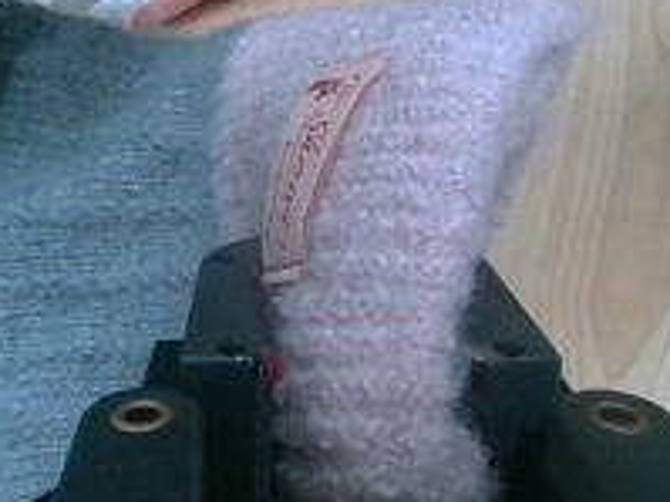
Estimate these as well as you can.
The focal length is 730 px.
closer to camera: the spot at pixel (99, 439) or the spot at pixel (442, 207)? Tell me briefly.
That would be the spot at pixel (99, 439).
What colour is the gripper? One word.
Black
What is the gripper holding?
A fuzzy, pale pink knitted fabric
how far past the fuzzy pink cuff located at (382, 240) is the spot at pixel (42, 186), depth-wise
Tell me briefly.
Close to 4.3 centimeters.
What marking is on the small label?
The label has dark red, script-like lettering on it.
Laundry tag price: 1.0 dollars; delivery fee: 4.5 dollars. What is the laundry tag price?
1.0 dollars
